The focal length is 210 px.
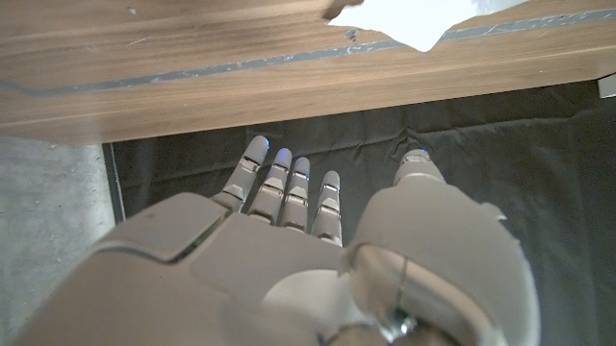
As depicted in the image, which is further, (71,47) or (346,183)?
(346,183)

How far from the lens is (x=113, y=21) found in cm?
18.3

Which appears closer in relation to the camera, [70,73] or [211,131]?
[70,73]

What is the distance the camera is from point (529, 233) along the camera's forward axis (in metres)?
0.503

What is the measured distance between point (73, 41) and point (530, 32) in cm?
52.4

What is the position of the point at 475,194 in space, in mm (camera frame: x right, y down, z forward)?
(392, 31, 511)

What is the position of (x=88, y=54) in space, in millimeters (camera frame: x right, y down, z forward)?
(-227, -118, 217)

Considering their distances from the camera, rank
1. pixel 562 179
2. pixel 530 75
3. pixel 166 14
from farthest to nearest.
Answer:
pixel 562 179 > pixel 530 75 > pixel 166 14

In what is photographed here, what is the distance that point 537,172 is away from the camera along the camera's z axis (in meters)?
0.501

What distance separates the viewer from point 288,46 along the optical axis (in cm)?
24.7

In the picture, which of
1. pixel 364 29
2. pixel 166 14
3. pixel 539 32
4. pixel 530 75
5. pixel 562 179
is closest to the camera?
pixel 166 14

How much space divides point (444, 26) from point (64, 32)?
0.363m

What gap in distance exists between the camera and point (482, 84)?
0.439 meters

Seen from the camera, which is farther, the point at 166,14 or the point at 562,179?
the point at 562,179

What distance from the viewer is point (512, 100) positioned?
1.656 feet

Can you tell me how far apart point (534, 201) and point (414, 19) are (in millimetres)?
543

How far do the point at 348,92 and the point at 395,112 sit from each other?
17.8cm

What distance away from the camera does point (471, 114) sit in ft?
1.674

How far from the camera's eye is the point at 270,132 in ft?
1.754

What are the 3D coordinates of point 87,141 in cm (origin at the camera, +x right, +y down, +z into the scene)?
(-49.6, -7.9, 47.2)

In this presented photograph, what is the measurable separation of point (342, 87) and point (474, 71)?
23.8 cm

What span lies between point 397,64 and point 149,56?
31.9cm

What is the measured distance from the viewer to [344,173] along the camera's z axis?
1.742 ft
